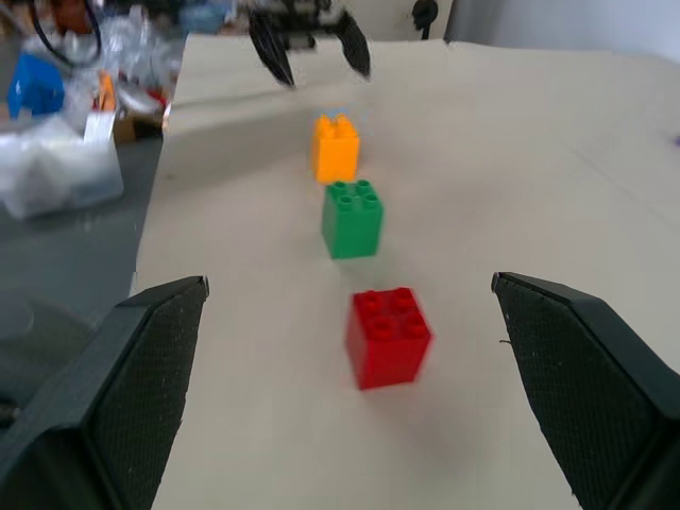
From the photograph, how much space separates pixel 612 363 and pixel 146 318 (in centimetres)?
7.6

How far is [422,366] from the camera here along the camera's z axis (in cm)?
20.0

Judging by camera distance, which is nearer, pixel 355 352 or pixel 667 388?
pixel 667 388

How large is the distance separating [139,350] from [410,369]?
154 mm

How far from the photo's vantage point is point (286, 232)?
0.966 ft

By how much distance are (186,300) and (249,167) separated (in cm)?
27.9

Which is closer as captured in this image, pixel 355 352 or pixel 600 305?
pixel 600 305

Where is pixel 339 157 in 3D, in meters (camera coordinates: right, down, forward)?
(0.005, -0.076, 0.330)

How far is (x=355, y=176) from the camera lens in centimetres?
35.3

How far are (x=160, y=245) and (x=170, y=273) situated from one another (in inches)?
1.13

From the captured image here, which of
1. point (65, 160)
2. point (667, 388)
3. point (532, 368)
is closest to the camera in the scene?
point (667, 388)

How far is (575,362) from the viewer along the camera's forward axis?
71 mm

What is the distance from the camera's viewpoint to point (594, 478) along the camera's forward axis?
66mm

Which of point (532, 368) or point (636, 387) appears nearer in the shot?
point (636, 387)

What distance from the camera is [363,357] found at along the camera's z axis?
7.44 inches

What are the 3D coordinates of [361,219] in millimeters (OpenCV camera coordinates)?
(17, -21, 255)

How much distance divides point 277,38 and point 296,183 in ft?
0.376

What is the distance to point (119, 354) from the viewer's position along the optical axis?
0.063 meters

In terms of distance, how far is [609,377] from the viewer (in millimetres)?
63

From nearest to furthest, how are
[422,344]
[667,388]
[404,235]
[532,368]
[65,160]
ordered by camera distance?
[667,388]
[532,368]
[422,344]
[404,235]
[65,160]

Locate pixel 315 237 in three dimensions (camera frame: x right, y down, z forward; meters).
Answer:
(-0.013, -0.012, 0.293)

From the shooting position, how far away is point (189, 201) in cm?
31.4

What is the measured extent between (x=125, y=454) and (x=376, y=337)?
0.129 metres
